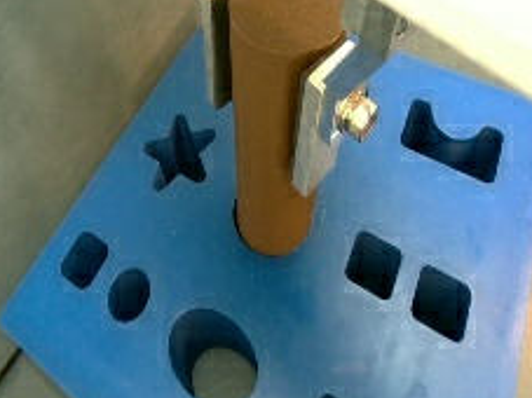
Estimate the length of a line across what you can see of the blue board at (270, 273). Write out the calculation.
True span ≈ 24.4 cm
Opposite edges: (46, 248), (526, 302)
Apparent span = √((526 - 46)² + (302 - 248)²) = 483 px
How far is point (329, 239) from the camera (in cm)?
19.0
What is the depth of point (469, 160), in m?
0.217
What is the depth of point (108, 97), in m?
0.265
